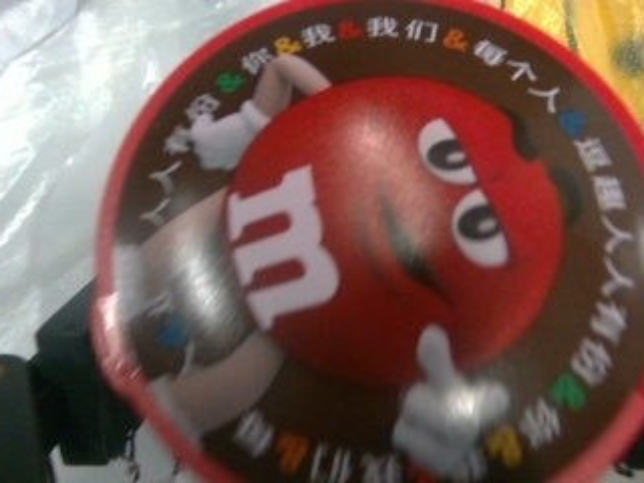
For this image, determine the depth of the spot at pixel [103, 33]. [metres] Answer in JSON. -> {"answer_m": 0.137}
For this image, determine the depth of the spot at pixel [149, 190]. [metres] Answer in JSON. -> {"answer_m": 0.043}
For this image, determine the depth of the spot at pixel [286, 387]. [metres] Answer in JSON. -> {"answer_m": 0.038}
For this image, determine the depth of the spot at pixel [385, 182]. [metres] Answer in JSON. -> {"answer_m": 0.042}
